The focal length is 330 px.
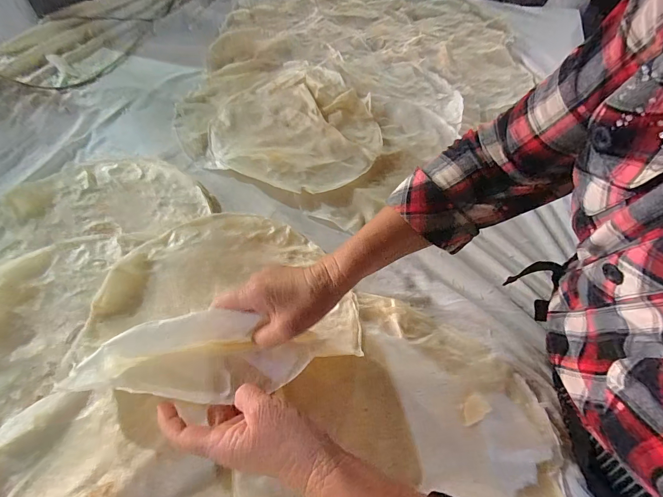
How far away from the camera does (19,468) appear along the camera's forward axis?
1.094 ft

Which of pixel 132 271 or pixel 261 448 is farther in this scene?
pixel 132 271

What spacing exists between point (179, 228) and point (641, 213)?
20.45 inches

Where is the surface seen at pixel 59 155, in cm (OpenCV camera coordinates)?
(-48.7, -16.7, 59.2)

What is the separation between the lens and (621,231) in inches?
8.38

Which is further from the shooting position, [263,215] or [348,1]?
[348,1]

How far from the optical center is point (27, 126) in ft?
2.043

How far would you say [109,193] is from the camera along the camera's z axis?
1.804 ft

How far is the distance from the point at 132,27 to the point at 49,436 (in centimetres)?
91.9

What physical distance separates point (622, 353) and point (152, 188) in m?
0.632

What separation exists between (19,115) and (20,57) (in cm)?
18.3

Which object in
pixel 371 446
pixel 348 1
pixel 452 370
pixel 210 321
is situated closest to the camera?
pixel 210 321

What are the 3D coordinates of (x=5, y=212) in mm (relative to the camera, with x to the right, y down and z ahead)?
(-497, -55, 503)

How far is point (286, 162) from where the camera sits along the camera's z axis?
57.9cm

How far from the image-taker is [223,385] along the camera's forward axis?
317 mm

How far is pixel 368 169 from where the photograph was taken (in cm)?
58.4

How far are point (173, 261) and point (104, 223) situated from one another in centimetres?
14.8

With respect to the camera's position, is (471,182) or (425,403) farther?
(425,403)

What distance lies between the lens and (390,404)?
39.4 centimetres

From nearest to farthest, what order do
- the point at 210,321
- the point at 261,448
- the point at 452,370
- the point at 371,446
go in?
the point at 261,448 < the point at 210,321 < the point at 371,446 < the point at 452,370

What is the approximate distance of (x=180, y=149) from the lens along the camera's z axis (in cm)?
62.2

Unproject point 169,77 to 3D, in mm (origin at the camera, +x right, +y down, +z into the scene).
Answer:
(-368, -387, 747)

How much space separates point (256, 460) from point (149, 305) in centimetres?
27.7
